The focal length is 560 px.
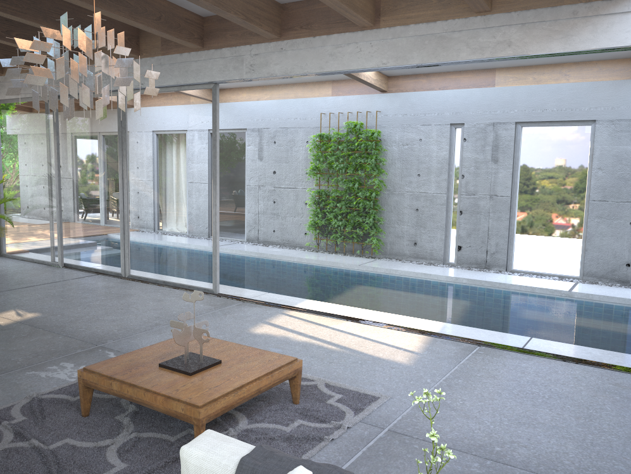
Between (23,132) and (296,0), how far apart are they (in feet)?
18.7

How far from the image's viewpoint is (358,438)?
141 inches

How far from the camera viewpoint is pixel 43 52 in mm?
7663

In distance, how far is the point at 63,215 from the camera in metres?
9.10

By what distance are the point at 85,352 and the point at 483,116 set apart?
7.24m

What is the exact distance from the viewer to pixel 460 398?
423 cm

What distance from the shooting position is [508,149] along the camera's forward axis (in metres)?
9.27

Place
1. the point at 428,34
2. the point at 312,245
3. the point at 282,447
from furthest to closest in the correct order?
the point at 312,245
the point at 428,34
the point at 282,447

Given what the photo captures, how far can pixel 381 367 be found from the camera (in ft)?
16.0

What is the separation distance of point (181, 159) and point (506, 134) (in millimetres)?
5273

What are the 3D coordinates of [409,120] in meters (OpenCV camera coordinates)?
(1.69, -2.11, 10.15)

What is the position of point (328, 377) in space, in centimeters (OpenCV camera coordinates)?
(10, 115, 459)

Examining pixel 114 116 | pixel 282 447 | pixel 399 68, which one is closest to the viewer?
pixel 282 447

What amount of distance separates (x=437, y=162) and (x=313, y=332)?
5.18m

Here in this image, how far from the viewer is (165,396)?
3.33 metres

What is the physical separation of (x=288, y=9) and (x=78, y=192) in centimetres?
469

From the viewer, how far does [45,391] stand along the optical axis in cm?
416

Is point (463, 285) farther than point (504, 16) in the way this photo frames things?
Yes

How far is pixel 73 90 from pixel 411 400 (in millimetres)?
3073

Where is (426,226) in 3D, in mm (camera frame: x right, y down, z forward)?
(2012, -189, 10153)

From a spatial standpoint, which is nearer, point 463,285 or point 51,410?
point 51,410

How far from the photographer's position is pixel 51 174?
9034mm

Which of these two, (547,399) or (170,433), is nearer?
(170,433)
